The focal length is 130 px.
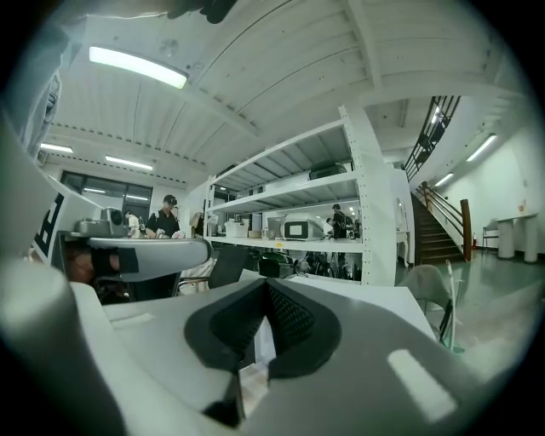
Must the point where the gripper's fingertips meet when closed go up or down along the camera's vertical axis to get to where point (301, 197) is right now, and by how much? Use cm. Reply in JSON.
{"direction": "up", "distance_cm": 22.7}

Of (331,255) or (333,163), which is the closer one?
(333,163)

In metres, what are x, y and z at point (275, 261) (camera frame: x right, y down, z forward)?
(0.063, 0.463, 1.222)

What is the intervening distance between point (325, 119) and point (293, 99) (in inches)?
21.36

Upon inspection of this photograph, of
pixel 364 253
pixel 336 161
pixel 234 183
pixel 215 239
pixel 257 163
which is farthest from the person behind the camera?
pixel 234 183

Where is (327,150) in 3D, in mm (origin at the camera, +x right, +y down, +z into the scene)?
(554, -615, 1087)

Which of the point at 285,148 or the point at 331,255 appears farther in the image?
the point at 331,255

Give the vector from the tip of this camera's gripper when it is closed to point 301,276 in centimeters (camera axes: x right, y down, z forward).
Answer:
(34.6, 60.0, 116.3)

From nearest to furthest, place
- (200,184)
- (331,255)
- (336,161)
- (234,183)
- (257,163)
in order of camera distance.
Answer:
(336,161), (257,163), (234,183), (331,255), (200,184)

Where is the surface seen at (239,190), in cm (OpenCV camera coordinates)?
(-53.0, -44.4, 226.4)

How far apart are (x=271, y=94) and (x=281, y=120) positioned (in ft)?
1.526

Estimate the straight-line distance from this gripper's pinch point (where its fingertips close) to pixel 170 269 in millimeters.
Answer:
76

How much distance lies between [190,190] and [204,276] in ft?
13.962

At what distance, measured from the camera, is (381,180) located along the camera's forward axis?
2.818 ft

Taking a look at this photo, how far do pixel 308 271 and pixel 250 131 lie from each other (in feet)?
7.615

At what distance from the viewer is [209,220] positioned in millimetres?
5007

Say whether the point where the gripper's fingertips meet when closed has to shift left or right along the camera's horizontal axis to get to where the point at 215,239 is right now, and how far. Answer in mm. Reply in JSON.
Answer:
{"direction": "left", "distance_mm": 711}

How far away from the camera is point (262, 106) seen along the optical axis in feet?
5.169

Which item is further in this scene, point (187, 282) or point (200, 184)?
point (200, 184)

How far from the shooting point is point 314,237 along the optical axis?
0.991 metres

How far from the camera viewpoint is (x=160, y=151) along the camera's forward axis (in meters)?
2.329

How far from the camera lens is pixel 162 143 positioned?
6.917ft

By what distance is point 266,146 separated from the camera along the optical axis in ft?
6.947

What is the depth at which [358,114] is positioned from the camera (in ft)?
3.288

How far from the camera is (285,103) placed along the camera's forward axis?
151.8 centimetres

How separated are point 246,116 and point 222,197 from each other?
478.9 cm

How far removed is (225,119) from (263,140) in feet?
2.349
